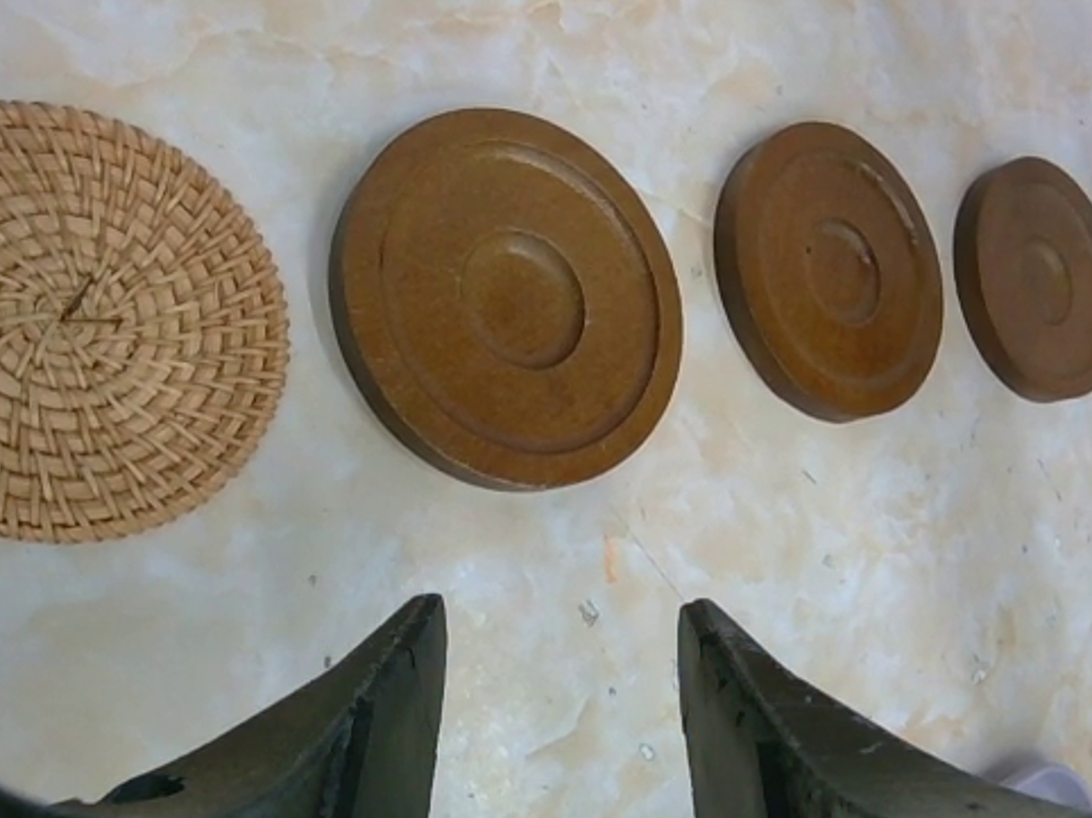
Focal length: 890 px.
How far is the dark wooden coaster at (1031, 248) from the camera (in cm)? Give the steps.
Physical span ≈ 10.6 cm
Opposite edges: (1016, 161), (1056, 400)
Apparent span = √((1056 - 1016)² + (400 - 161)²) = 242 px
Distance from the camera = focal length × physical span / apparent span = 890 × 10.6 / 242 = 39.0 cm
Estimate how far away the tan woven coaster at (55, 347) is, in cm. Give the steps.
Physical span ≈ 9.7 cm
Opposite edges: (54, 107), (54, 540)
Apparent span = 540 - 107 = 433 px
Distance from the camera = focal length × physical span / apparent span = 890 × 9.7 / 433 = 19.9 cm
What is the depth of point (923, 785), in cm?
7.3
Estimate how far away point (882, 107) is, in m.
0.358
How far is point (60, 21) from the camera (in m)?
0.204
